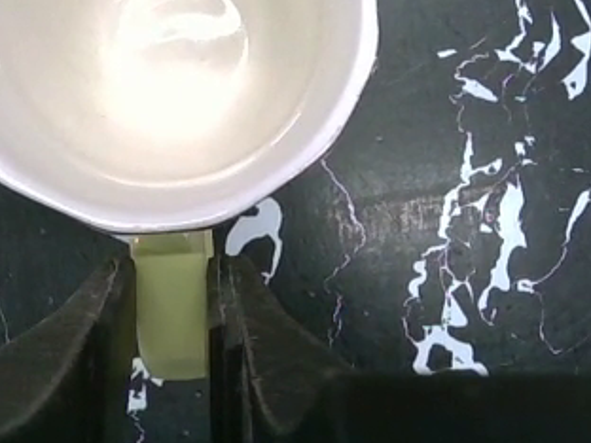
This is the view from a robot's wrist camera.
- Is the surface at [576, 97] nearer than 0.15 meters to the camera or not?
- No
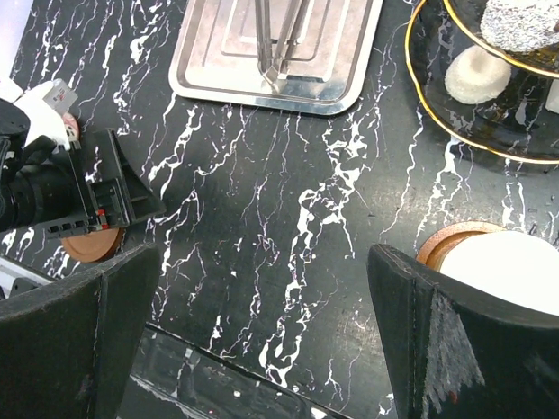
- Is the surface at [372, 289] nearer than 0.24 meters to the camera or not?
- Yes
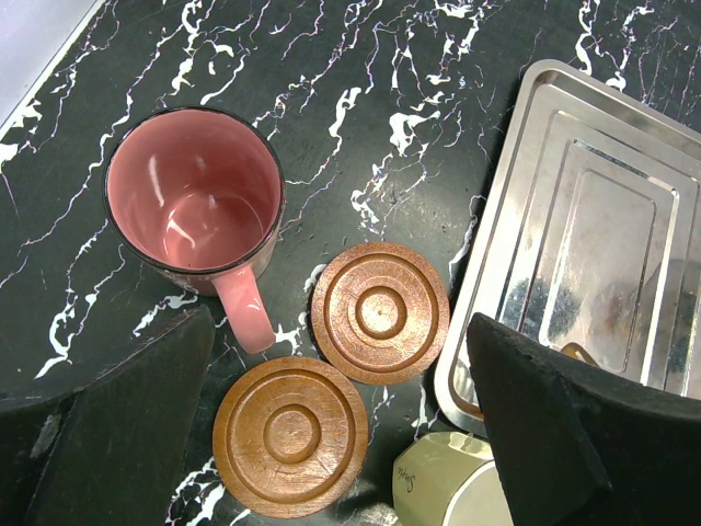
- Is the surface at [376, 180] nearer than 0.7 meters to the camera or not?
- Yes
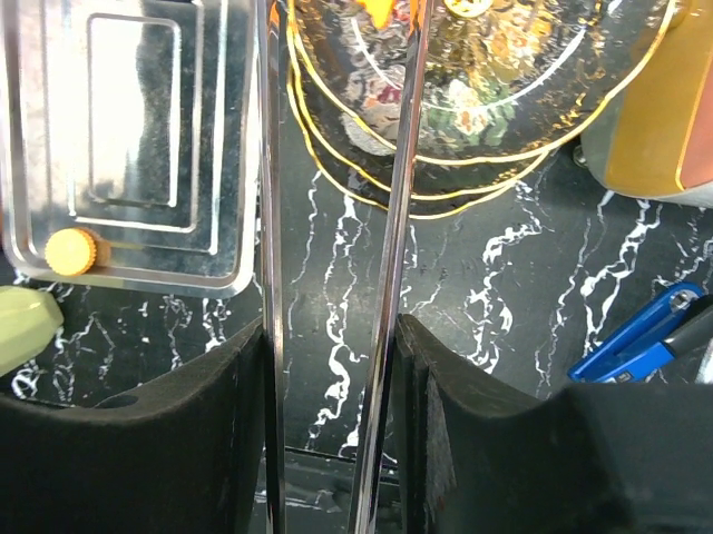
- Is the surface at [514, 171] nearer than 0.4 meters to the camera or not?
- Yes
